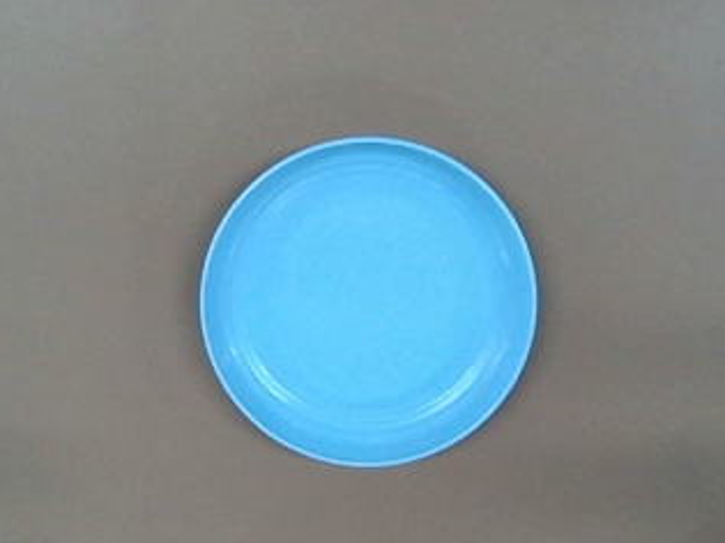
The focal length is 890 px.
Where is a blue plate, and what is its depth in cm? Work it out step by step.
Location: (367, 277)
Edge pixels: (201, 302), (535, 302)
Size in pixels = 535 - 201 = 334 px
True size ~ 19.8 cm
Depth = focal length * true size / size in pixels = 890 * 19.8 / 334 = 52.8 cm
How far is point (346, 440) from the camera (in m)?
0.554
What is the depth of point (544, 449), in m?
0.564
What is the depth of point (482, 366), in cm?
54.2
